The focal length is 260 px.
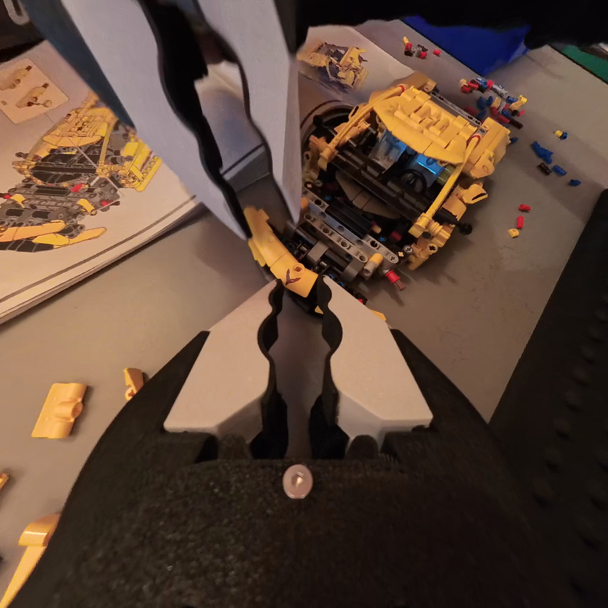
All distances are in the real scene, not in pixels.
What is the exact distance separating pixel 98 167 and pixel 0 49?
0.150 meters

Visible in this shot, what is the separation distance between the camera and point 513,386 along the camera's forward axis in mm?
176

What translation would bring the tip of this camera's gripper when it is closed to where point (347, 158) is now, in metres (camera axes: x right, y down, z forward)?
(0.030, -0.086, 0.024)

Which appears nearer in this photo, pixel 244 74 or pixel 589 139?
pixel 244 74

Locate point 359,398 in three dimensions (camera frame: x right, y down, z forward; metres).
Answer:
(0.015, 0.026, 0.070)

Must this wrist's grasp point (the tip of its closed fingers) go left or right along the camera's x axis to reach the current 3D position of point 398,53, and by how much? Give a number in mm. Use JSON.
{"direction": "right", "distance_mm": 130}

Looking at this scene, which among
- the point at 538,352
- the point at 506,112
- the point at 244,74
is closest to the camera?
the point at 244,74

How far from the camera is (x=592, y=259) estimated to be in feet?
0.763

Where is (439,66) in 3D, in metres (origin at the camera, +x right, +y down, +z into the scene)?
(0.191, -0.337, 0.361)

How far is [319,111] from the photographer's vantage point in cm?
20.4

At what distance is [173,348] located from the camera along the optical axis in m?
0.147

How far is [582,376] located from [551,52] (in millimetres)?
661

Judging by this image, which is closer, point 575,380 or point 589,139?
point 575,380

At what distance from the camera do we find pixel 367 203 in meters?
0.166

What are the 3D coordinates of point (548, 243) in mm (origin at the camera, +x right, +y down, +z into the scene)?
(242, -59, 252)

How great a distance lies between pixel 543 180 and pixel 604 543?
33.7 cm

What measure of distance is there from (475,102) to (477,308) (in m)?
0.319

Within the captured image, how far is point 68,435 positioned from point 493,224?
1.146ft

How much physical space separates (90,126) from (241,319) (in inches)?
8.17

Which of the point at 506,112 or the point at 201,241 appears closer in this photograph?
the point at 201,241

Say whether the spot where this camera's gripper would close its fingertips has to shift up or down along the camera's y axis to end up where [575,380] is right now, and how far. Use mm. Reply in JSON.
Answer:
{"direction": "down", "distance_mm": 65}

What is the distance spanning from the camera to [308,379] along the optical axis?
0.507 ft

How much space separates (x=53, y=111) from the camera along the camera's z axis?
187mm

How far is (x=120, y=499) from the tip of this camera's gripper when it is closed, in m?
0.121

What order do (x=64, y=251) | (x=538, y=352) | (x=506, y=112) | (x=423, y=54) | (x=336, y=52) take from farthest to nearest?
(x=423, y=54) → (x=506, y=112) → (x=336, y=52) → (x=538, y=352) → (x=64, y=251)

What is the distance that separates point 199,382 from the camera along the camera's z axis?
7.4 cm

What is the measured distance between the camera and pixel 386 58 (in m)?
0.338
